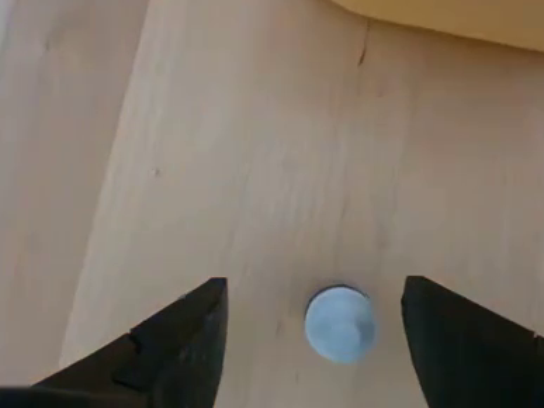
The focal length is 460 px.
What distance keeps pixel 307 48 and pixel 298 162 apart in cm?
3.7

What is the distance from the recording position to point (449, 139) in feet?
0.46

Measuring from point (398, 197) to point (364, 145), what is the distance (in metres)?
0.02

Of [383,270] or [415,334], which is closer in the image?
[415,334]

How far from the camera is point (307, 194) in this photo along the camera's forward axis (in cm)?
14.2

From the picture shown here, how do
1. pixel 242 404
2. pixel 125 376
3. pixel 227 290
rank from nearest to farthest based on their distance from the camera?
1. pixel 125 376
2. pixel 227 290
3. pixel 242 404

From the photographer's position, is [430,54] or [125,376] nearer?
[125,376]

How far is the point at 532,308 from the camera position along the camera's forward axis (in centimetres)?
13.2

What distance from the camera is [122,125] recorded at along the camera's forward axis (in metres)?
0.15

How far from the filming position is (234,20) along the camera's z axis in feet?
0.49

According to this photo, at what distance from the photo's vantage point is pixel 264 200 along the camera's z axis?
14.2 centimetres

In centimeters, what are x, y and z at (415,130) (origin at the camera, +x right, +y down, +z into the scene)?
(4.5, -2.3, 14.1)

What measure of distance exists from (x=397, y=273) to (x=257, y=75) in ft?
0.25

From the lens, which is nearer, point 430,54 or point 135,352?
point 135,352

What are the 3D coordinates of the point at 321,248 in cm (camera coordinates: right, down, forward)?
(1.5, 1.4, 13.9)

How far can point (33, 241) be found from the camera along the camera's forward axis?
0.15 m

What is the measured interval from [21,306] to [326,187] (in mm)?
104

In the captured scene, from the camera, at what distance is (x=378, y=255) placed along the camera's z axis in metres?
0.14

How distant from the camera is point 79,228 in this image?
14.6 centimetres

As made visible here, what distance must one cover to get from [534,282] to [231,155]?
0.327 feet

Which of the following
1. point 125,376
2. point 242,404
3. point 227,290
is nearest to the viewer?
point 125,376

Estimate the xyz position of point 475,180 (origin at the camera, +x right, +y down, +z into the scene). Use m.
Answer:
(0.062, -0.007, 0.138)

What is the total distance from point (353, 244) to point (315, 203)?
0.67 inches
